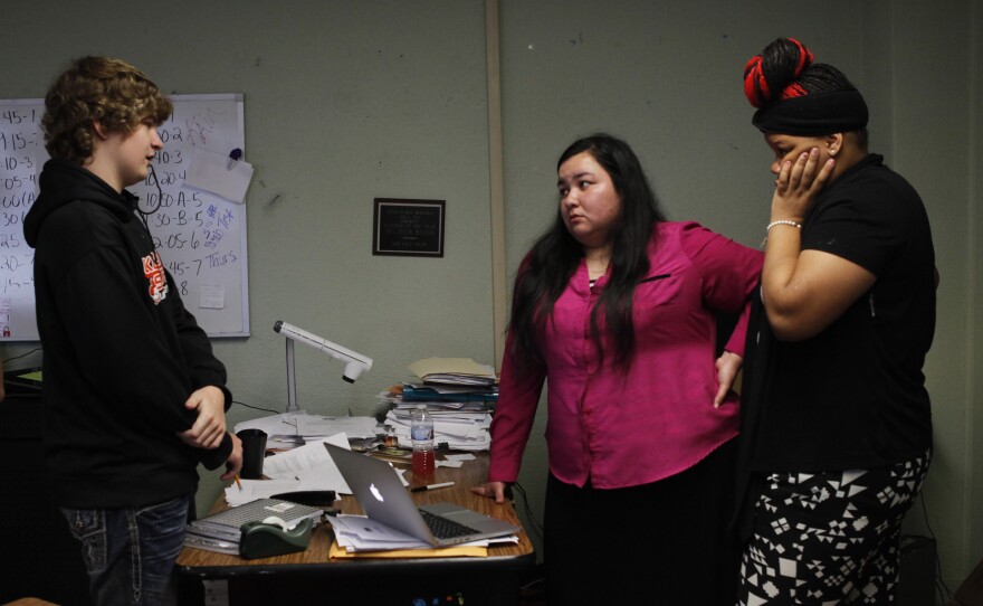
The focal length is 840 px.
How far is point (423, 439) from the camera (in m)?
2.174
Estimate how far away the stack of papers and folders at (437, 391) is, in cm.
269.9
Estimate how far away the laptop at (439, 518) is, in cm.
160.7
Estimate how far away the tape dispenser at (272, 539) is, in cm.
153.8
